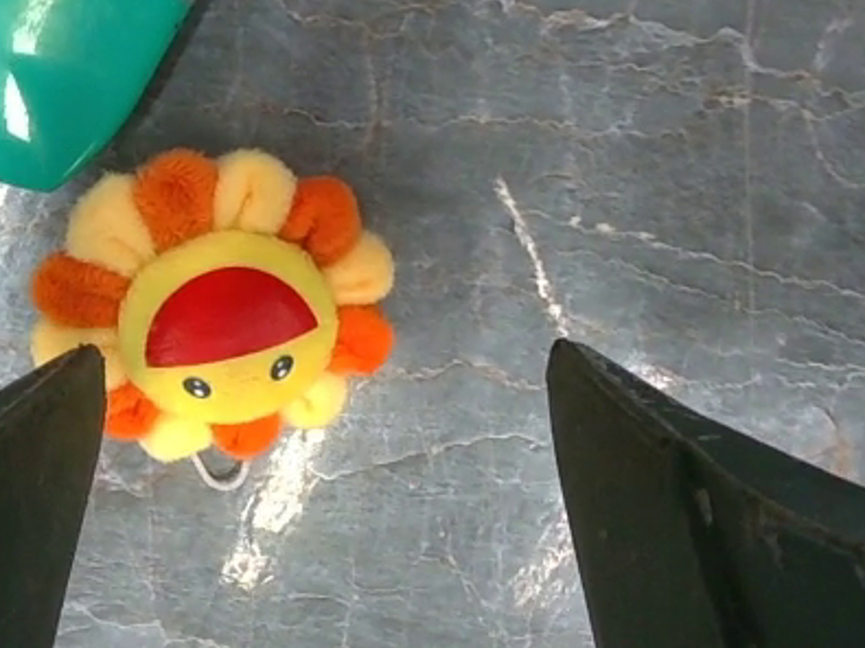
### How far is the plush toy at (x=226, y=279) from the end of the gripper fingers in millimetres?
Around 23 mm

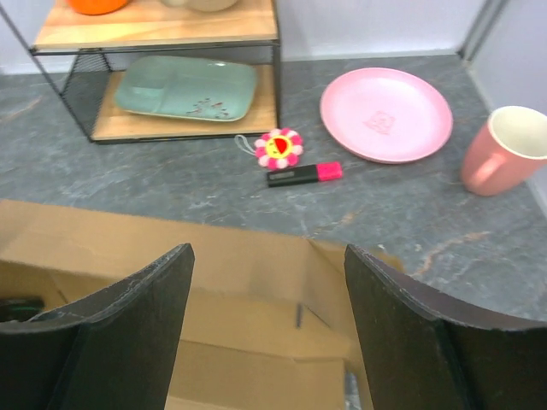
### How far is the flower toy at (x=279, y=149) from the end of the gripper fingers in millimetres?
Around 356 mm

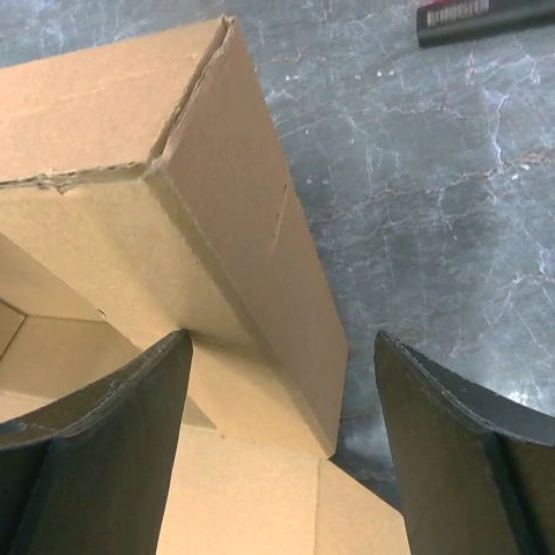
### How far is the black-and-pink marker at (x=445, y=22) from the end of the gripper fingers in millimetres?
Around 213 mm

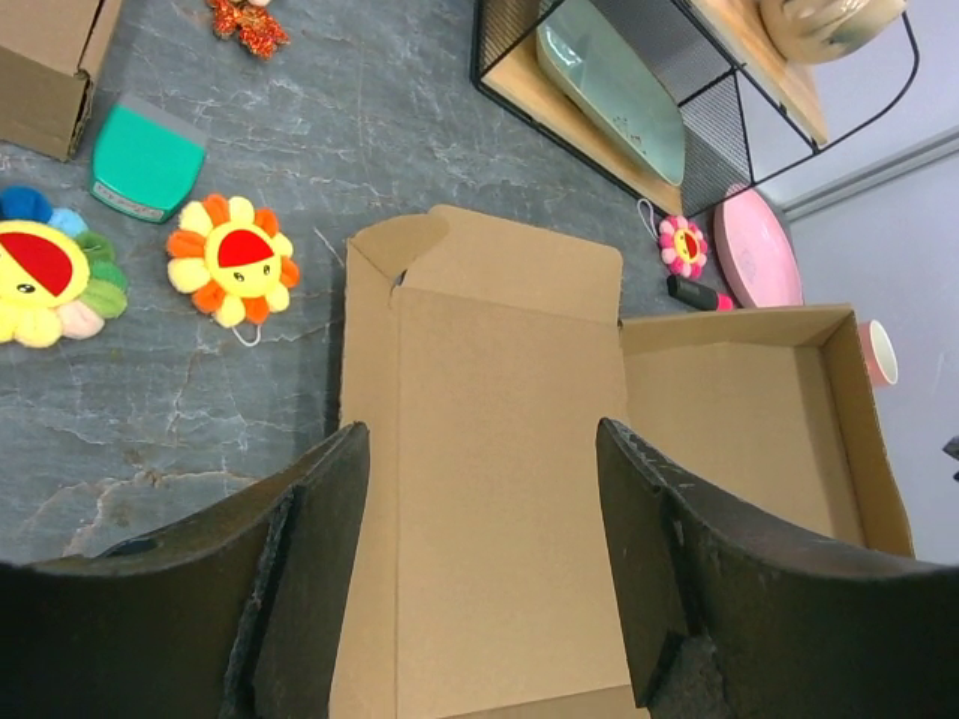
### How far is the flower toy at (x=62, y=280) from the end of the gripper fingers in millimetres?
Around 204 mm

